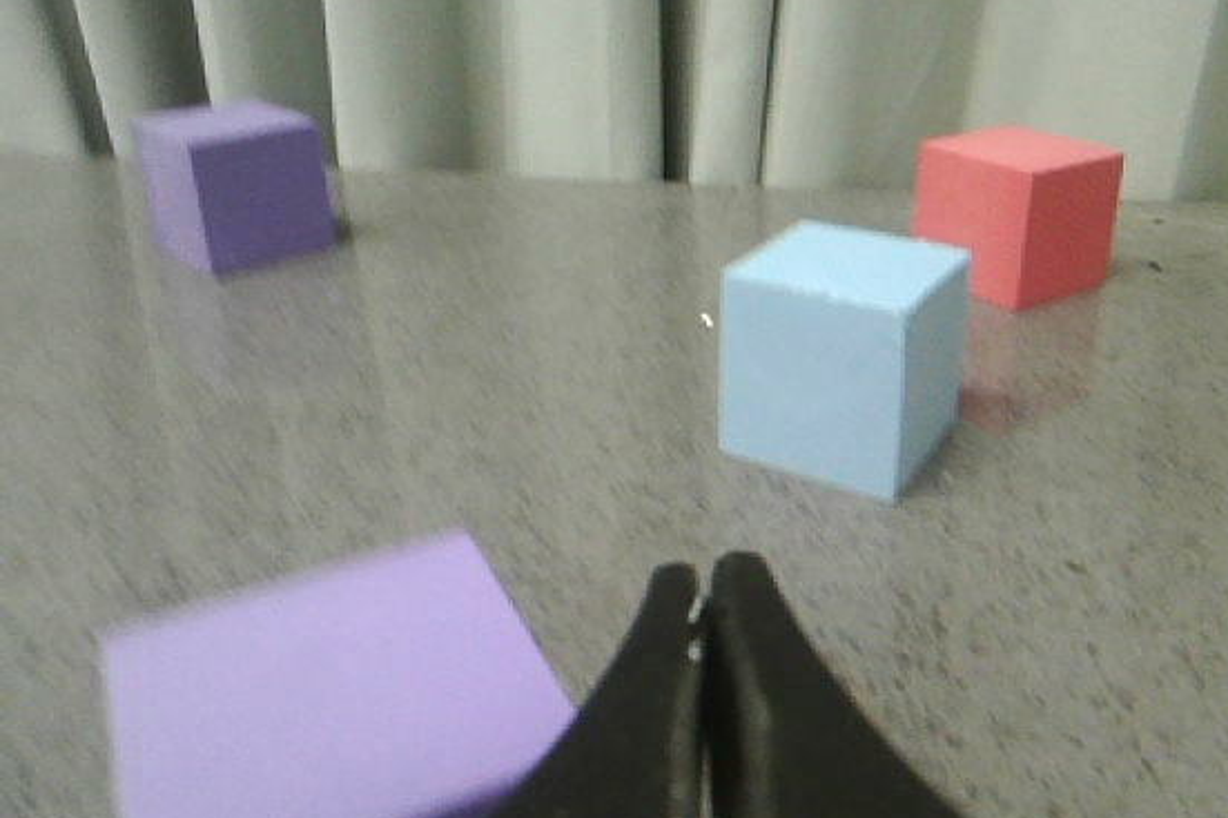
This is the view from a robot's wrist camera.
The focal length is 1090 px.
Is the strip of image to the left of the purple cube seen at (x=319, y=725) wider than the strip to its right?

no

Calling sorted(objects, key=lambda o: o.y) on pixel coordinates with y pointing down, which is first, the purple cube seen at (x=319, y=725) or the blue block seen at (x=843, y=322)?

the blue block

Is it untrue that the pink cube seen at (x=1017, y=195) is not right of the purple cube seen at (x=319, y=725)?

yes

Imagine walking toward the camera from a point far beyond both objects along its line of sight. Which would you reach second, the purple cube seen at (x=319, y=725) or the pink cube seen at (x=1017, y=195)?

the purple cube

